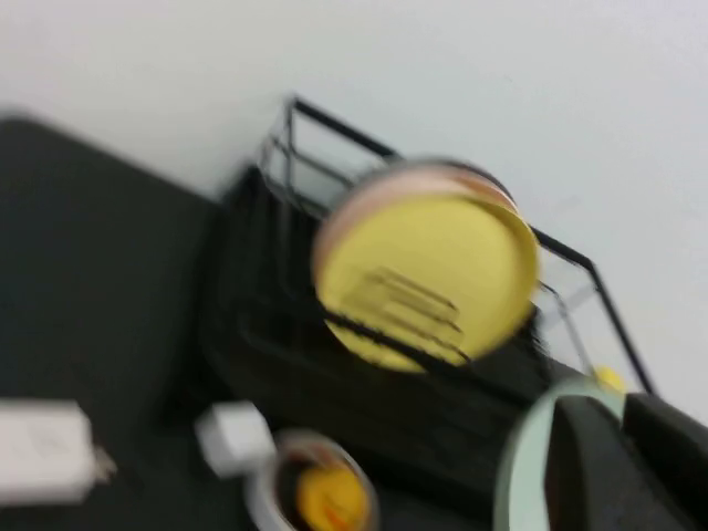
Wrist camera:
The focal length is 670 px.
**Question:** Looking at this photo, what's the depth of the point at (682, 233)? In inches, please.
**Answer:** 32 in.

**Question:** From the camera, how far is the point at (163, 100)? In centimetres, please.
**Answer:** 69 cm.

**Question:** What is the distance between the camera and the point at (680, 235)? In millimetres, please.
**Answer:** 821 mm.

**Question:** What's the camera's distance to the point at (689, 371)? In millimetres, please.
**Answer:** 985 mm.

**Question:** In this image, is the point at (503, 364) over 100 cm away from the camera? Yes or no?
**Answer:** No.

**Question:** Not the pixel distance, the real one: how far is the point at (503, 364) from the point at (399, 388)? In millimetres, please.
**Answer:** 202 mm.

